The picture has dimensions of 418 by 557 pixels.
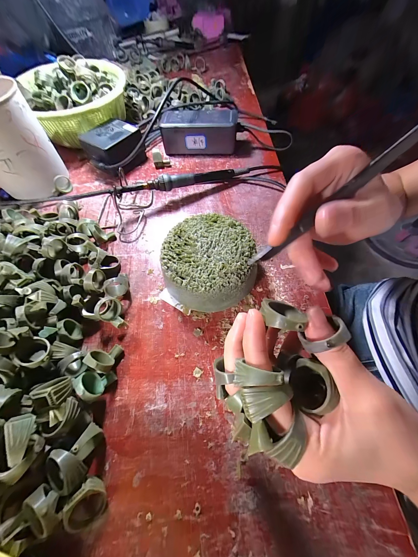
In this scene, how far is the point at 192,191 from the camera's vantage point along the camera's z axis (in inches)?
12.78

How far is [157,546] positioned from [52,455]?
9.6 cm

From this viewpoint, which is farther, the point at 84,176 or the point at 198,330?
the point at 84,176

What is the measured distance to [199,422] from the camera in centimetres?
17.4

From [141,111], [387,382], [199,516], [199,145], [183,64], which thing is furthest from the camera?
[183,64]

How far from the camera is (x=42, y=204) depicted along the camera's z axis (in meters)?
0.325

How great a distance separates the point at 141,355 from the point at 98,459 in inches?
3.30

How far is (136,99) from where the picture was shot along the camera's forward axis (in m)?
0.416

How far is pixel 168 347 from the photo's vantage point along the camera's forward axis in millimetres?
207

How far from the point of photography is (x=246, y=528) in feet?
0.466

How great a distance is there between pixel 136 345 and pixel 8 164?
30.6cm

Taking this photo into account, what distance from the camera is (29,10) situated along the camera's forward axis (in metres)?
0.378

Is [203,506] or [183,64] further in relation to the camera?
[183,64]

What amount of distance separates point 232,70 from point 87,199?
0.563 metres

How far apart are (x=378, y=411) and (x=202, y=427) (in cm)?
13.1

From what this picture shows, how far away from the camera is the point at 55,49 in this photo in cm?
45.2

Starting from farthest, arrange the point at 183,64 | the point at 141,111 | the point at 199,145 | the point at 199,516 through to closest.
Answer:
the point at 183,64 > the point at 141,111 > the point at 199,145 > the point at 199,516

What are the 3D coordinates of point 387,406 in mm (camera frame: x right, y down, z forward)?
(86, 62, 98)

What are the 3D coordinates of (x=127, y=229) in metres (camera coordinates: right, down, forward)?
(-0.118, -0.070, 0.292)

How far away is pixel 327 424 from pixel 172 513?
136mm

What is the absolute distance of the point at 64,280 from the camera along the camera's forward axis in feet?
0.753

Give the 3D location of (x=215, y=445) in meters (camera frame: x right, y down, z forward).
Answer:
(0.005, 0.137, 0.166)

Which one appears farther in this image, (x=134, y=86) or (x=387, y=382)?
(x=134, y=86)
